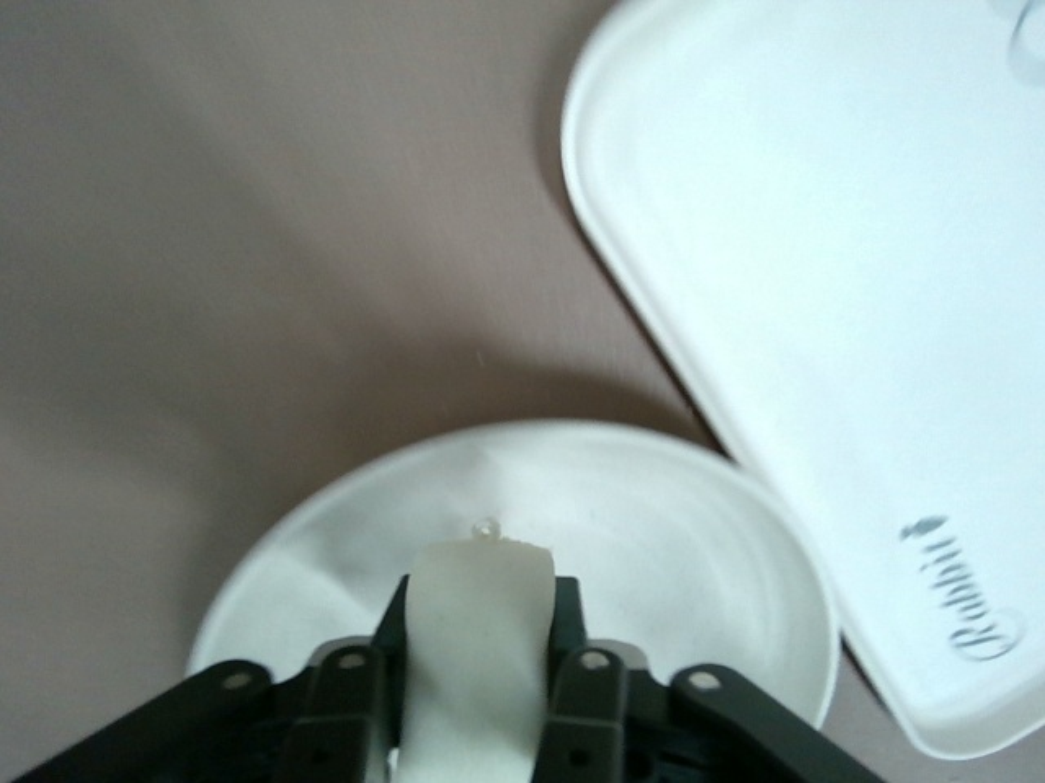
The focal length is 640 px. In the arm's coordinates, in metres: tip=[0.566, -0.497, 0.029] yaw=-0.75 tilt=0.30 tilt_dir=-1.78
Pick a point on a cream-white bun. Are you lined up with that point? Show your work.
Cream-white bun: pixel (475, 654)
Where the gripper would land: (476, 563)
Offset right in the picture ≈ -0.004 m
Offset up in the picture ≈ 0.026 m, after correcting for the viewing angle (in raw pixels, the point is below the landing spot)
Picture right, in the arm's axes = (cos(yaw), sin(yaw)) = (cos(-0.75), sin(-0.75)) = (0.732, -0.682)
Picture up, in the arm's axes = (-sin(yaw), cos(yaw)) = (0.682, 0.732)
Move = offset right × picture right + offset up × picture up = -0.004 × (0.732, -0.682) + 0.026 × (0.682, 0.732) = (0.015, 0.022) m
Target = tip + move = (0.566, -0.497) + (0.015, 0.022) = (0.581, -0.475) m
Distance to move = √(0.015² + 0.022²) = 0.027 m
Lined up (within 0.02 m)? 0.027 ≥ 0.02, so no
